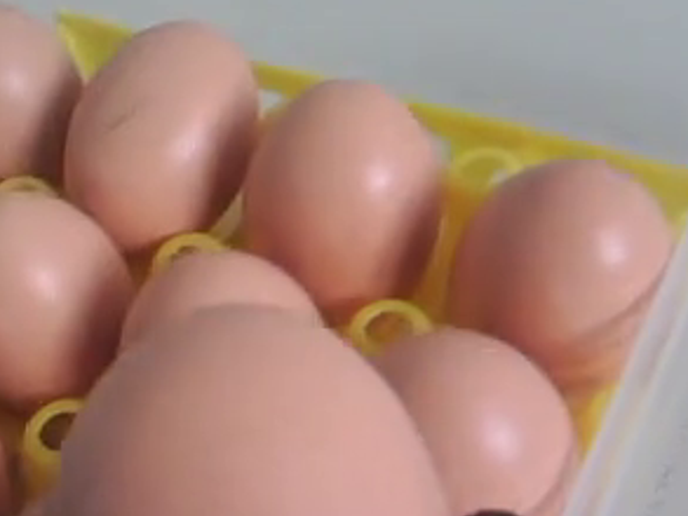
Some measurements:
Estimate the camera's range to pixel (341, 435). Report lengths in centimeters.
10.8 centimeters
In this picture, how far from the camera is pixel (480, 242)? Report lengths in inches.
8.9 inches
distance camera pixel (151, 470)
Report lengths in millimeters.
104 millimeters
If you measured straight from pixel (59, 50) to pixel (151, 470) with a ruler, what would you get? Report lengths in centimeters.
19.5 centimeters
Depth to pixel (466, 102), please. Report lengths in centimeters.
34.3 centimeters
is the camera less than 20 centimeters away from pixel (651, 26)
no
